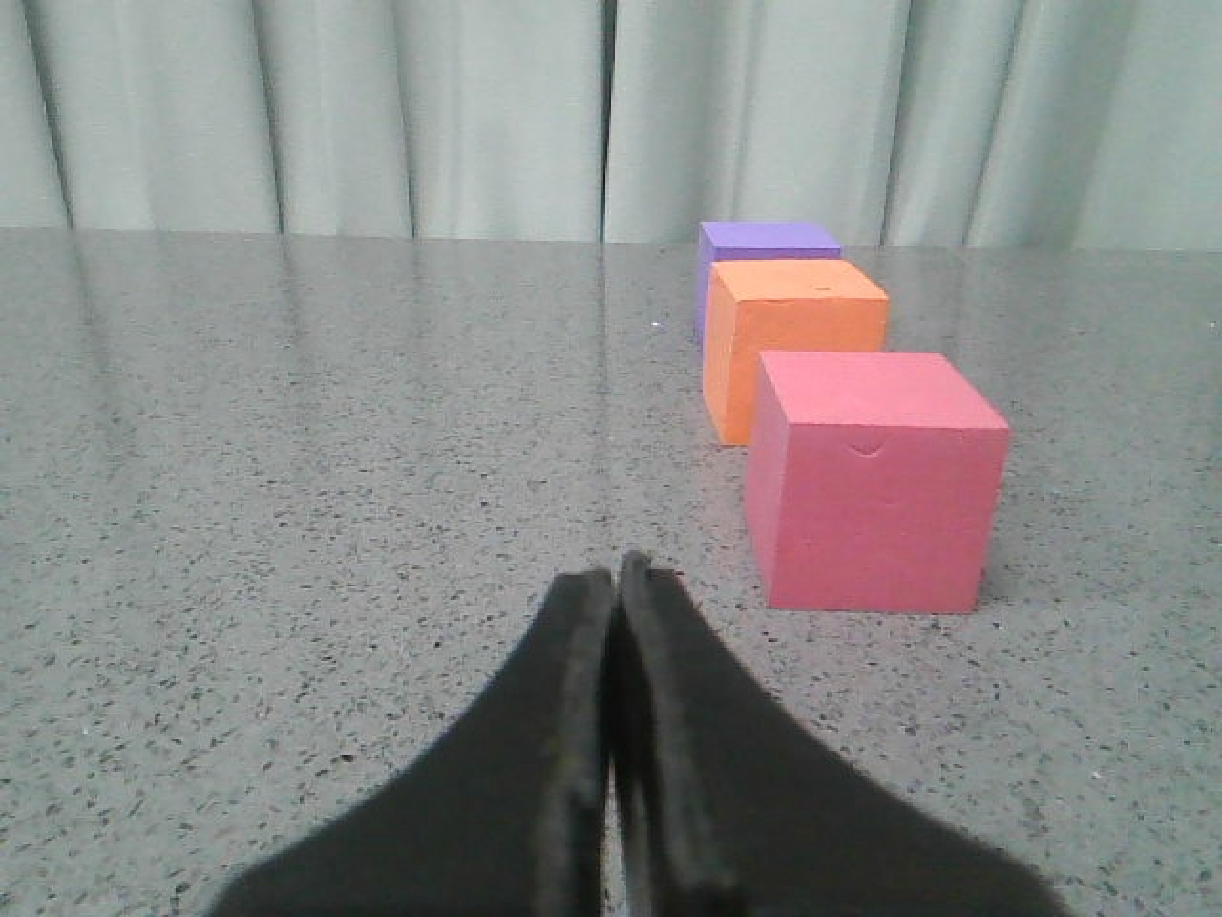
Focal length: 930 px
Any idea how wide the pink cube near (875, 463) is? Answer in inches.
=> I'd put it at 3.0 in.
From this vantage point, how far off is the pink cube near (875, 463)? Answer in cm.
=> 25.3 cm.
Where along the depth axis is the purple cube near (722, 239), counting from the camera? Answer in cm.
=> Estimated at 45.6 cm.
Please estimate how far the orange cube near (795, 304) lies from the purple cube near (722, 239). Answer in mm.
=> 112 mm
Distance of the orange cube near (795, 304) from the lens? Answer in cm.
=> Around 35.4 cm.
